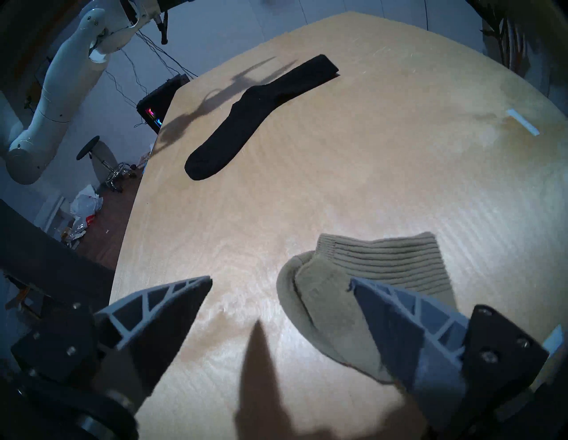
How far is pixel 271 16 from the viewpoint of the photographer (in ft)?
5.173

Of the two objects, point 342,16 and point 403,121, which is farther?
point 342,16

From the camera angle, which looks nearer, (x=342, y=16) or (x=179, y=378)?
(x=179, y=378)

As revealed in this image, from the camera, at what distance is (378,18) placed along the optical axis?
429mm

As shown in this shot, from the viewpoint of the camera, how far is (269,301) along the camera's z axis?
0.524 ft

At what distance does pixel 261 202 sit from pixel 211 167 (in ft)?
0.362

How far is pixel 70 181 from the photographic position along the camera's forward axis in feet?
6.820

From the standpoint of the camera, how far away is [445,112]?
7.75 inches

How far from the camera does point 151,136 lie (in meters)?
2.079

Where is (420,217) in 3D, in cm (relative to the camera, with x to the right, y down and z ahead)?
(10.4, -0.2, 15.2)

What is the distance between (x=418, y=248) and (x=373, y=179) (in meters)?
0.078

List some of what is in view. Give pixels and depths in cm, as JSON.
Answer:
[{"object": "folded tan sock", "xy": [384, 270], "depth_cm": 13.3}]

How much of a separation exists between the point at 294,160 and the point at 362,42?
331 millimetres

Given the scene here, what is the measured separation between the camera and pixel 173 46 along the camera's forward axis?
1.550 m

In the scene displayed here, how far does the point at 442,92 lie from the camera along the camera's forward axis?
21.5 cm

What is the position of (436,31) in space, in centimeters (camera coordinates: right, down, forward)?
(136.1, -164.5, 142.5)

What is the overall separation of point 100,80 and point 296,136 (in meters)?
2.338

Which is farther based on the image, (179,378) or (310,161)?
(310,161)
